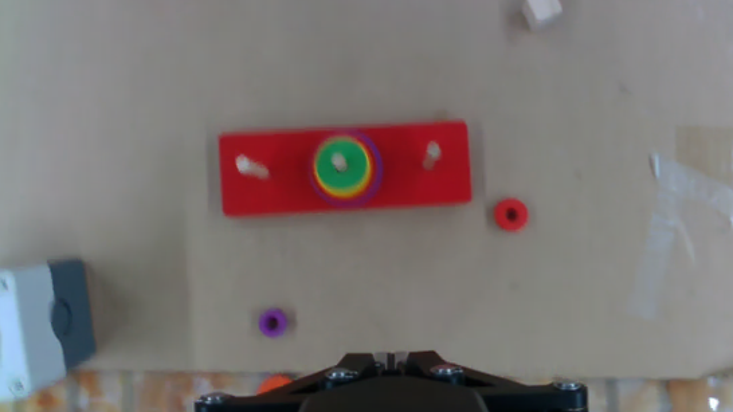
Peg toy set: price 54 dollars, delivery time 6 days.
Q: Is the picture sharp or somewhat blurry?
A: The picture is somewhat blurry, with soft edges on the objects.
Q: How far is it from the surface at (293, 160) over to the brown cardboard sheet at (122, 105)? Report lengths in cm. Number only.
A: 13.3
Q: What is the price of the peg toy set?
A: 54 dollars
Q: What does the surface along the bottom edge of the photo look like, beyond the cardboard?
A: It has a mottled orange and cream pattern, split into sections by pale lines.
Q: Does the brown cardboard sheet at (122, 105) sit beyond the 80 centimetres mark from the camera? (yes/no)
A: no
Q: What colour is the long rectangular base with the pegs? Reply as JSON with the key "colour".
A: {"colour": "red"}
